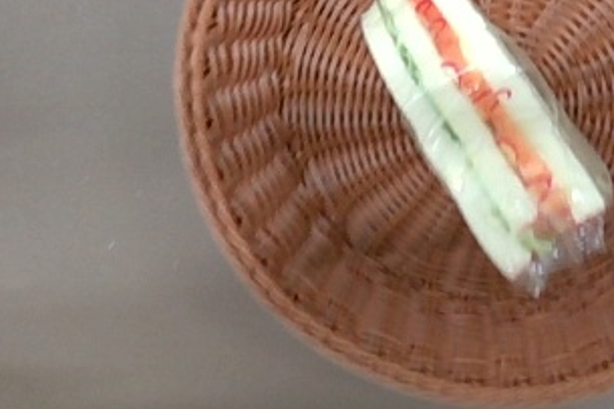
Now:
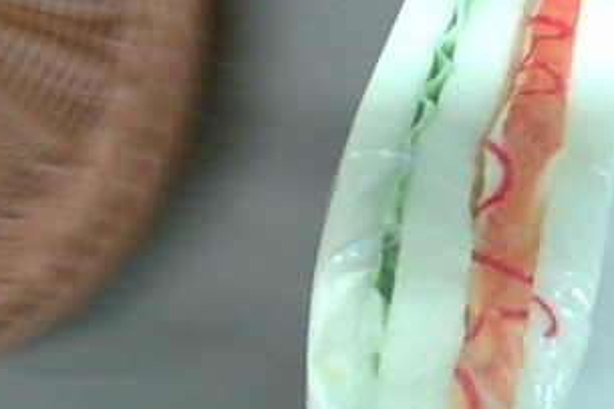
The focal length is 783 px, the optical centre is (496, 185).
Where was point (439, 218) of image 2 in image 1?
out of view
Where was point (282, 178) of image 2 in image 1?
out of view
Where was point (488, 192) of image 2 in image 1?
out of view
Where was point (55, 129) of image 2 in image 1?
out of view
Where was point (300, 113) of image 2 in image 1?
out of view
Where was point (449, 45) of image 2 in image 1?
out of view
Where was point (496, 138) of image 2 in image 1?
out of view
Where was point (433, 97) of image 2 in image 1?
out of view
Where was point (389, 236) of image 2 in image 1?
out of view
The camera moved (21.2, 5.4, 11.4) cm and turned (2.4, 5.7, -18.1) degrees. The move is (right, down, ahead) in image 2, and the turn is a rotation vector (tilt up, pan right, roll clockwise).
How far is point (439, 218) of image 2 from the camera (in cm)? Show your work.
Same point in image 1: out of view, so can't triangulate
Depth: about 12.3 cm
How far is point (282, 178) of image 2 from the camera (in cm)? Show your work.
Same point in image 1: out of view, so can't triangulate
Depth: about 30.6 cm
